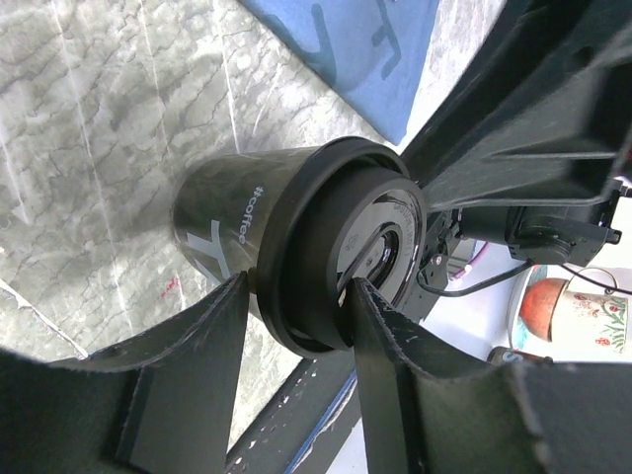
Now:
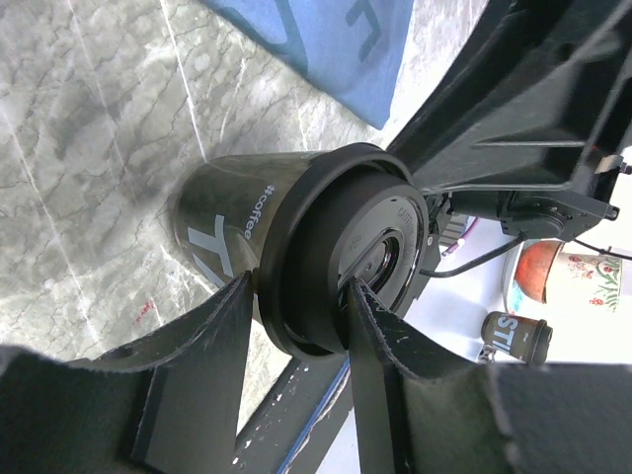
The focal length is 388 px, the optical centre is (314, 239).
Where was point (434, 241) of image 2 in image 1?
[442, 262]
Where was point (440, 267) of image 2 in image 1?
[448, 288]
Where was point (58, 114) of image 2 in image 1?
[117, 90]
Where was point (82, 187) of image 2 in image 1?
[129, 159]
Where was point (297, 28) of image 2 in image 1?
[329, 40]
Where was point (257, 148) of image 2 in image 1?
[284, 147]
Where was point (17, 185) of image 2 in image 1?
[74, 148]
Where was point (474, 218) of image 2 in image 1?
[482, 243]
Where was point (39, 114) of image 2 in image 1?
[102, 87]
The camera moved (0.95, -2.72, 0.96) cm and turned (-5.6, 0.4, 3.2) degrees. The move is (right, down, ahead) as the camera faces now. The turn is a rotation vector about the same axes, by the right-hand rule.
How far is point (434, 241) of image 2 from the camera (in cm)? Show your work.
In image 1: (442, 262)
Lens distortion: small
With the camera's turn undone = (442, 262) rotated by (5.6, -0.4, -3.2) degrees = (439, 217)
Shift in y = 217 − 241 = -24 px
Pixels from centre = 217 − 239 = -22 px
Depth = (focal length × move down − pixels from centre × move ahead) ÷ shift = (388 × (-2.72) − (-22) × 0.96) ÷ (-24) = (-1055.36 − (-21.12)) ÷ (-24) = -1034.24 ÷ (-24) = 43.1 cm
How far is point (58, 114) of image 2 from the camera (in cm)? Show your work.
In image 1: (117, 90)
Lens distortion: small
With the camera's turn undone = (117, 90) rotated by (5.6, -0.4, -3.2) degrees = (96, 56)
Shift in y = 56 − 114 = -58 px
Pixels from centre = 56 − 239 = -183 px
Depth = (focal length × move down − pixels from centre × move ahead) ÷ shift = (388 × (-2.72) − (-183) × 0.96) ÷ (-58) = (-1055.36 − (-175.68)) ÷ (-58) = -879.68 ÷ (-58) = 15.2 cm
